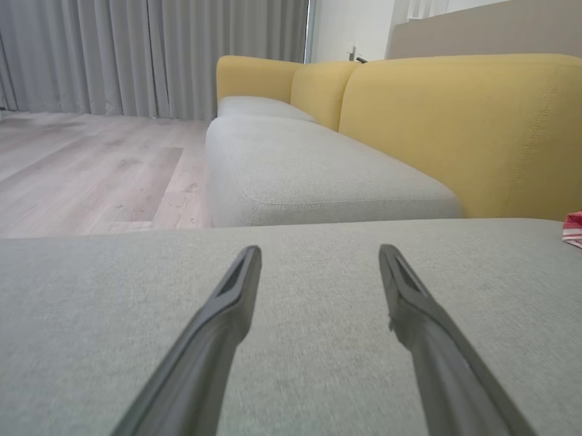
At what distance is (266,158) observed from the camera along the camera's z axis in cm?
72.6

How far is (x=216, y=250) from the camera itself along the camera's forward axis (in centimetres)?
30.8

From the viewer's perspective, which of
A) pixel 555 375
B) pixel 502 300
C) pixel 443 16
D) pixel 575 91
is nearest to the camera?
pixel 555 375

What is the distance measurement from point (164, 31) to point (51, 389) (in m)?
3.669

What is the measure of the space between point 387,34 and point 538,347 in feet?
6.257

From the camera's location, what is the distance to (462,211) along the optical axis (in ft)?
2.351

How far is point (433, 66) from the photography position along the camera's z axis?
89.1 cm

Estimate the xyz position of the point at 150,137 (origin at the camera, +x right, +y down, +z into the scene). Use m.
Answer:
(-1.100, -0.637, 2.450)

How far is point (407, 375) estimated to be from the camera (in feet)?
0.571

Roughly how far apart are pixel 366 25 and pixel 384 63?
914 millimetres

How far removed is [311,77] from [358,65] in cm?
58.3

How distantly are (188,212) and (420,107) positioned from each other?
95.2 centimetres

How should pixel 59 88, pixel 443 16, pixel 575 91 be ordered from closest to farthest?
pixel 575 91 < pixel 443 16 < pixel 59 88

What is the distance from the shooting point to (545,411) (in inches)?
6.03

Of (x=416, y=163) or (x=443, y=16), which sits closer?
(x=416, y=163)

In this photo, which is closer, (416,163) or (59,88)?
(416,163)

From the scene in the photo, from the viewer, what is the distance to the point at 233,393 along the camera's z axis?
0.532 feet

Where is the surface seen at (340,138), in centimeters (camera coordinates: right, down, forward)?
(18.0, -28.3, 105.9)

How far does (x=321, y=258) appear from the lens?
296 millimetres

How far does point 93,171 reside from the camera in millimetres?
1641

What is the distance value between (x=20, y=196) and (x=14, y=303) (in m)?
1.401

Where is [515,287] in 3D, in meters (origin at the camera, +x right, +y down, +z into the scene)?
(0.216, 0.067, 0.261)

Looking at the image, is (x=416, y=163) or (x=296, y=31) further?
(x=296, y=31)
